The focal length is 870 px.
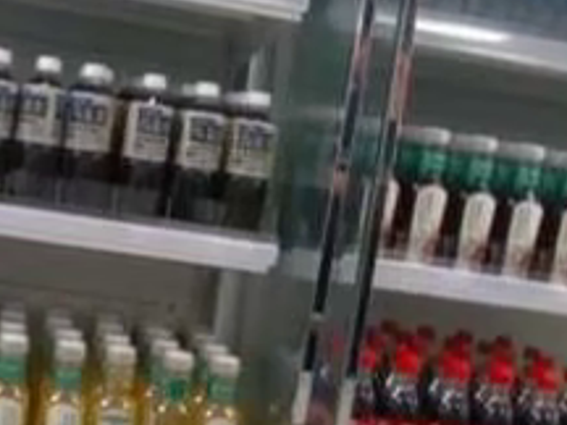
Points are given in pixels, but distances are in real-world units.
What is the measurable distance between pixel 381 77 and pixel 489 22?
0.988 ft

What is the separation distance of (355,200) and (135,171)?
28.9 cm

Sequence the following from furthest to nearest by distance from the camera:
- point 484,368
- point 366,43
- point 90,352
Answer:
point 484,368 → point 90,352 → point 366,43

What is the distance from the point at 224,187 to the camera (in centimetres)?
121.5

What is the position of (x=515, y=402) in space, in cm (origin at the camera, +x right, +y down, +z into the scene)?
(32.2, 27.4, 132.4)

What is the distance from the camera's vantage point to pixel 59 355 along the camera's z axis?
1.095m

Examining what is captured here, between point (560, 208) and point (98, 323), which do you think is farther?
point (560, 208)

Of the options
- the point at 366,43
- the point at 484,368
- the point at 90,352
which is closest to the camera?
the point at 366,43

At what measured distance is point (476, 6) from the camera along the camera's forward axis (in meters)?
1.359

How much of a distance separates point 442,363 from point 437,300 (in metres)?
0.278

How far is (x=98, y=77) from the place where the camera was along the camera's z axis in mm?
1136

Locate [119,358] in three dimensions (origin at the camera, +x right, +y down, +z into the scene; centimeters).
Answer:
(-21.6, 19.2, 112.2)

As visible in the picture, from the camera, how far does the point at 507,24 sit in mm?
1363

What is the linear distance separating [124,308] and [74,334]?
283 millimetres

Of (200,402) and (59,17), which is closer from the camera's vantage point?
(200,402)

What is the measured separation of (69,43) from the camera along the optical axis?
4.542 ft

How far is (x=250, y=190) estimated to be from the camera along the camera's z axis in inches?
47.86

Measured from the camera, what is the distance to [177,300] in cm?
148.1

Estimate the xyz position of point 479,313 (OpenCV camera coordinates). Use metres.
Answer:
(0.332, 0.182, 1.635)

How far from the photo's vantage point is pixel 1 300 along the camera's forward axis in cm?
135.5

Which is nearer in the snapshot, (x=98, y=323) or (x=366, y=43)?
(x=366, y=43)

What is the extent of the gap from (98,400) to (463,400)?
51.7 cm

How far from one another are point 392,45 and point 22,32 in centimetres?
60.4
